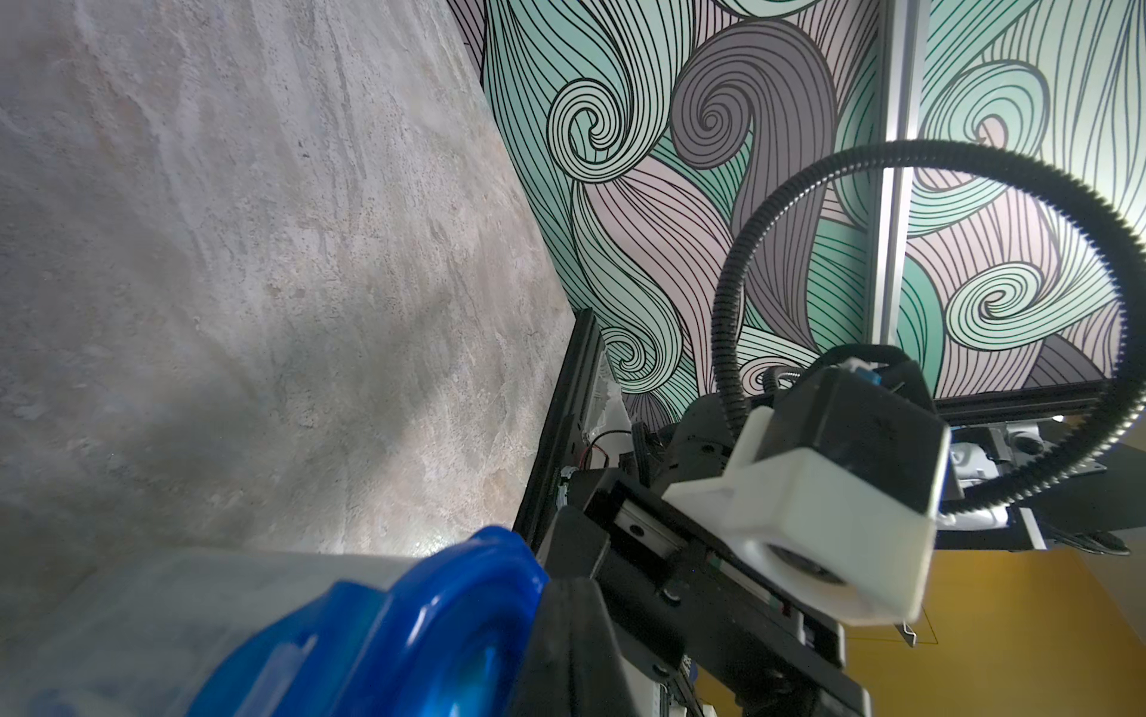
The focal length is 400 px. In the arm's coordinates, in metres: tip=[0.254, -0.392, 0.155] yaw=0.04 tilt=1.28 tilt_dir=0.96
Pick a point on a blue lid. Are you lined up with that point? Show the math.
Blue lid: at (292, 670)
Where the gripper would land if lowered vertically: (528, 592)
Error right in the image ≈ -0.035 m
Error up in the image ≈ -0.012 m
Image right, in the arm's axes = (cos(yaw), sin(yaw)) = (cos(0.04), sin(0.04)) = (0.999, 0.040)
Image up, in the arm's axes = (-sin(yaw), cos(yaw)) = (-0.040, 0.999)
Move = error right × image right + error up × image up = -0.035 × (0.999, 0.040) + (-0.012) × (-0.040, 0.999) = (-0.034, -0.013) m
New position = tip + move = (0.254, -0.392) + (-0.034, -0.013) = (0.220, -0.405) m
Length of the move = √((-0.034)² + (-0.013)²) = 0.036 m
Lined up (within 0.02 m)? 0.036 ≥ 0.02, so no
